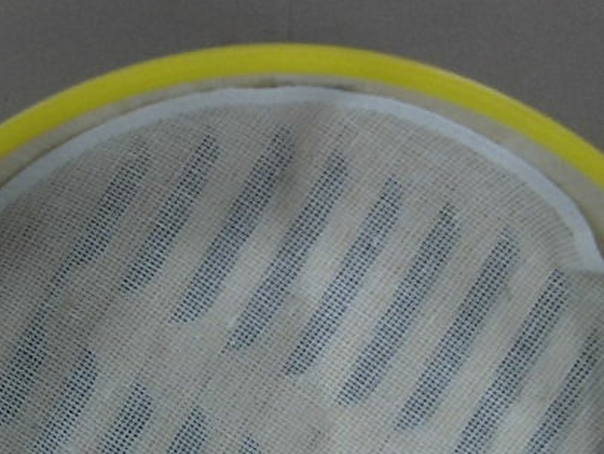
<question>Work out how far the point at (x=188, y=346) is from the camera's viewpoint.</question>
<answer>18.2 cm or so.</answer>
<question>What distance is the point at (x=595, y=67) from the camera at?</question>
<answer>Depth: 19.8 cm.</answer>
<question>The point at (x=217, y=148) — depth?</question>
<answer>Around 17.9 cm.</answer>
<question>Is the gap between the camera and the point at (x=145, y=73) smaller than 30 cm?</question>
<answer>Yes.</answer>
<question>What is the depth value of the point at (x=359, y=2)?</question>
<answer>Maybe 20.1 cm.</answer>
<question>Estimate the camera's range to the point at (x=149, y=33).</question>
<answer>That's 20.5 cm.</answer>
